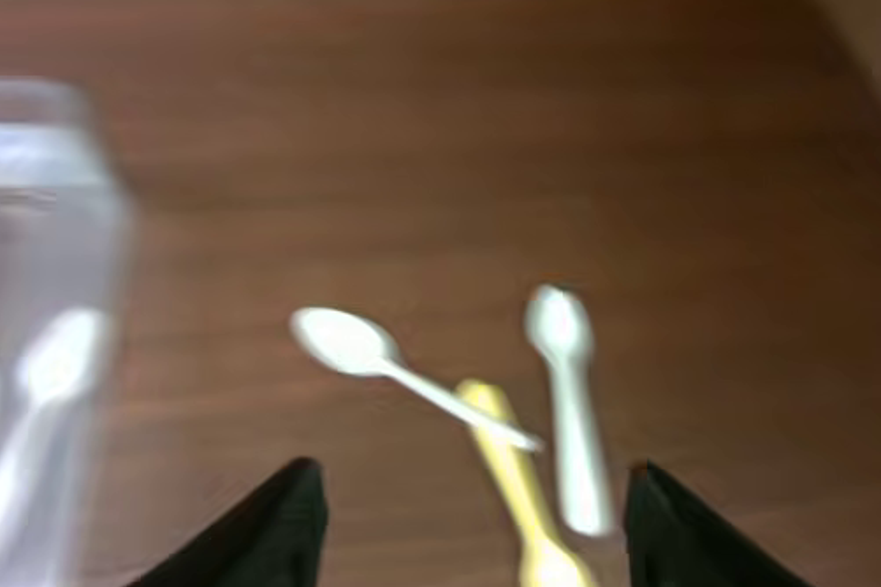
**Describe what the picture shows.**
A blurry view of a brown wooden surface with two white spoons and a yellow utensil near dark gripper fingers, and another white spoon in a clear container at the left.

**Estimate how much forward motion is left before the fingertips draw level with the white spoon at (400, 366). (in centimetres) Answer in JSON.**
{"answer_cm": 24.9}

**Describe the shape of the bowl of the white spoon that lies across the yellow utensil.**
It is oval, narrowing towards the handle.

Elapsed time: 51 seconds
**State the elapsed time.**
The elapsed time is 51 seconds.

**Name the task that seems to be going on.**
Picking up spoons, perhaps to put them in a container

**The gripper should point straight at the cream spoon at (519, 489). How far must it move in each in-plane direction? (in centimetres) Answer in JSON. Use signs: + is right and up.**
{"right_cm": 2.7, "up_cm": -19.4}

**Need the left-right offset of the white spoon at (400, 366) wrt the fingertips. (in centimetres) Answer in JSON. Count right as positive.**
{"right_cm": -5.0}

